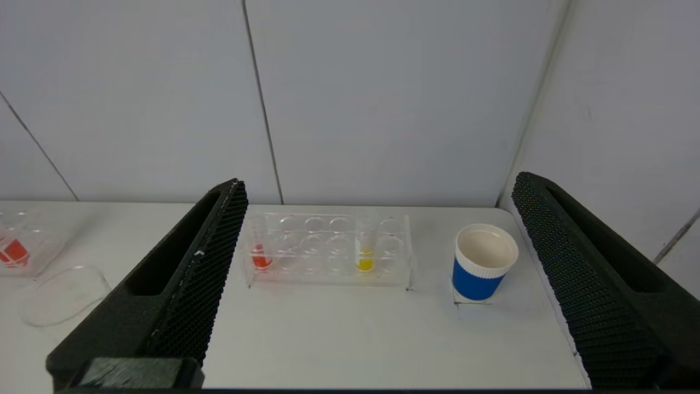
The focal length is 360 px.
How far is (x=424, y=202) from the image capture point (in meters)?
0.66

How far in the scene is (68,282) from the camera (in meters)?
0.41

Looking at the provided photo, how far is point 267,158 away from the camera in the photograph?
60.2 cm

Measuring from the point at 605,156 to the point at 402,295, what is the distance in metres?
0.30

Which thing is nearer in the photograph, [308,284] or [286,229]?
[308,284]

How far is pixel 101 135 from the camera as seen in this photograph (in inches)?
22.91

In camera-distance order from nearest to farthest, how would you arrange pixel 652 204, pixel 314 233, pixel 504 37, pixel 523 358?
1. pixel 652 204
2. pixel 523 358
3. pixel 504 37
4. pixel 314 233

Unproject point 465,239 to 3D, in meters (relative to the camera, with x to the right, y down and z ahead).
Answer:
(0.147, 0.050, 0.466)

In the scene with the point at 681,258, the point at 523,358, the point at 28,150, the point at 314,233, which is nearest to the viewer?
the point at 681,258

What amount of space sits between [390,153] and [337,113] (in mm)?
112

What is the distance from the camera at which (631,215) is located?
0.34 meters

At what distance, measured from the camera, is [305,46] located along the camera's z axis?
478 mm

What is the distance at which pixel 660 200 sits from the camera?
1.018ft

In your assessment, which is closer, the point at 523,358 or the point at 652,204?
the point at 652,204

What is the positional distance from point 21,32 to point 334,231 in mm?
508

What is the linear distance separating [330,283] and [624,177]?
1.234ft

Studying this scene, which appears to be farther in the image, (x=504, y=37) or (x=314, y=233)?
(x=314, y=233)

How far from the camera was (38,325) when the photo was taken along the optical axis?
368mm

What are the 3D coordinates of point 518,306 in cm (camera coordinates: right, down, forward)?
(22.9, 14.4, 49.0)

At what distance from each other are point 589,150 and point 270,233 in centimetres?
43.6

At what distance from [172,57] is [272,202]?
0.28 meters

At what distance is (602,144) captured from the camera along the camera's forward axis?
1.258 feet

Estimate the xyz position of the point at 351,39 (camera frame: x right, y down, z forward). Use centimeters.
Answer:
(-0.2, -21.5, 47.0)
